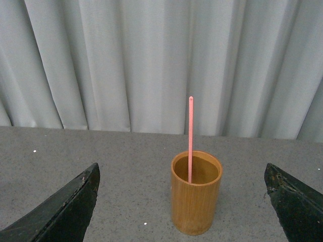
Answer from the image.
Relative to my gripper, is the holder at pixel column 196, row 193 on the left or the right?
Answer: Right.
up or down in the cam view to aim at the holder at pixel column 196, row 193
Answer: Down.
Tell me whether the jaws would still fall short of the holder at pixel column 196, row 193 once pushed 300 mm along their axis.
Answer: No.
